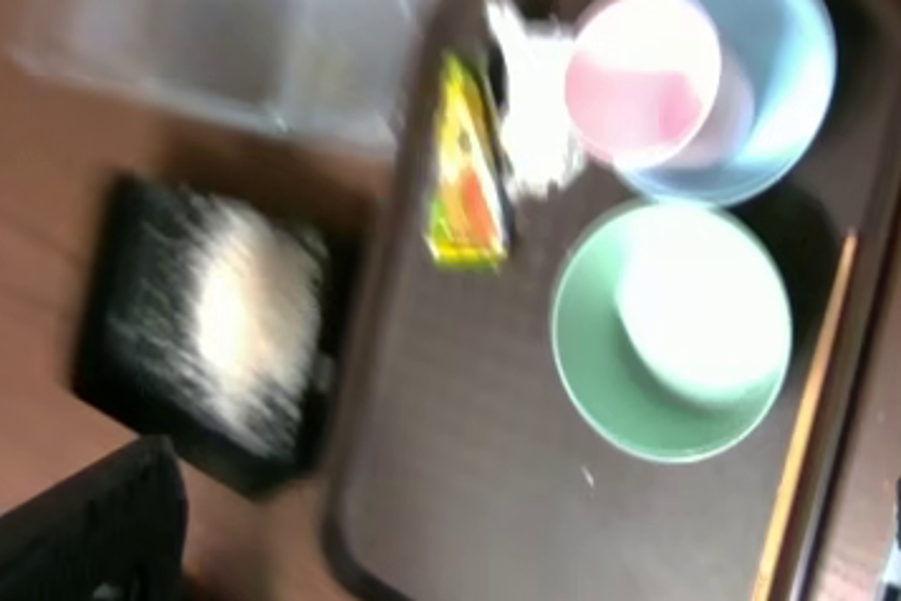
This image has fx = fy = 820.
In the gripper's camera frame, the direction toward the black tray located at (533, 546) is down.
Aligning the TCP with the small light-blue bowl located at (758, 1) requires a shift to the right.
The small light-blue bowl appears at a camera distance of 15.4 inches.
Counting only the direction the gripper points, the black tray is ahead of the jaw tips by 10.6 inches.
